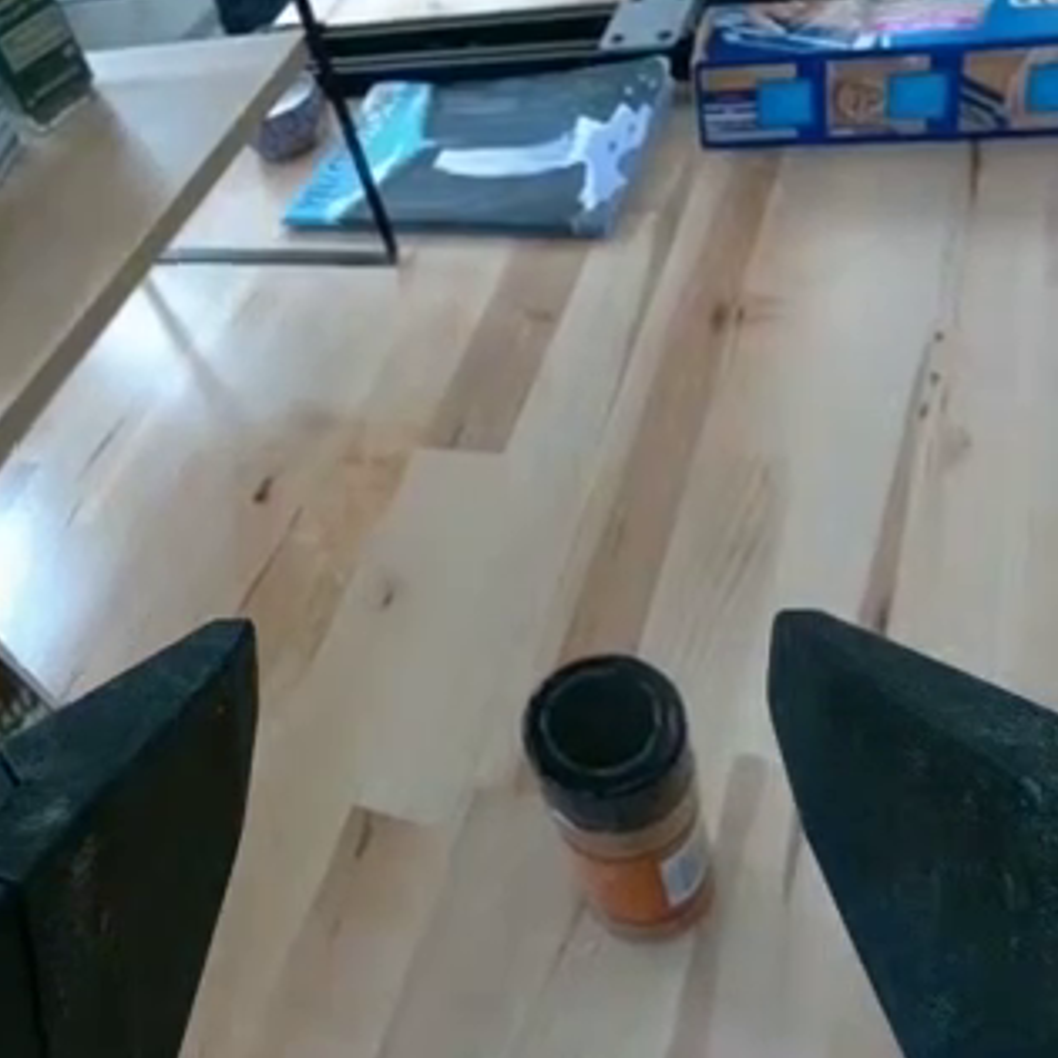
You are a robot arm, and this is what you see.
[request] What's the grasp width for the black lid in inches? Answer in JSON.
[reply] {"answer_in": 1.7}
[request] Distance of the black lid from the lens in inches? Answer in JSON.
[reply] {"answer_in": 11.2}
